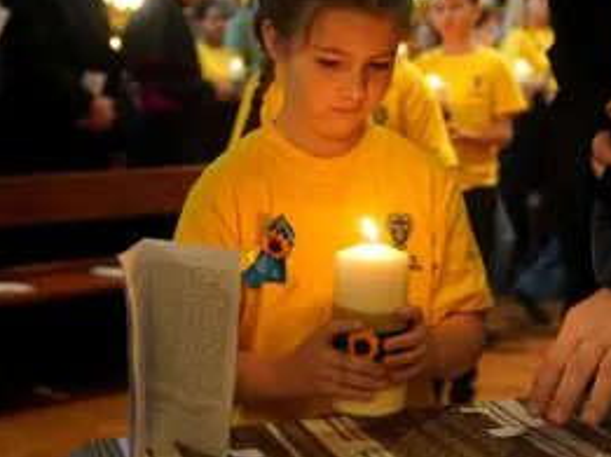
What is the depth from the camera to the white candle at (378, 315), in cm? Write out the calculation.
Edge pixels: (370, 217), (364, 415)
Actual size across the line of sight ~ 20.1 cm
Size in pixels = sqrt((370 - 364)**2 + (415 - 217)**2) = 198 px
Focal length ~ 1280 px
Distance from the camera = focal length * actual size / size in pixels = 1280 * 20.1 / 198 = 129.9 cm
